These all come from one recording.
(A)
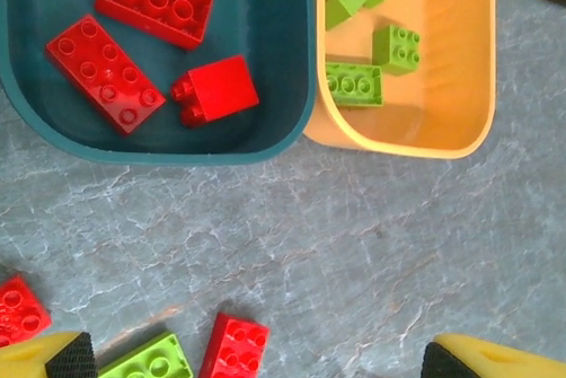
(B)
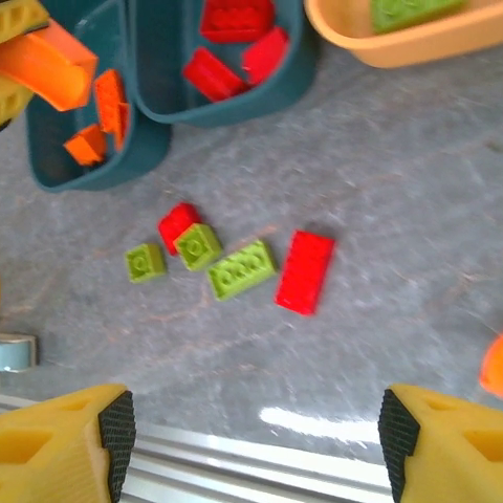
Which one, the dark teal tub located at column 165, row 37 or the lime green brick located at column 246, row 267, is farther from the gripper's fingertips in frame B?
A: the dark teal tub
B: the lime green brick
A

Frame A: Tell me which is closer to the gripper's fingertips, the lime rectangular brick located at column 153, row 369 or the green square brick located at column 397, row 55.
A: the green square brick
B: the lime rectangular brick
B

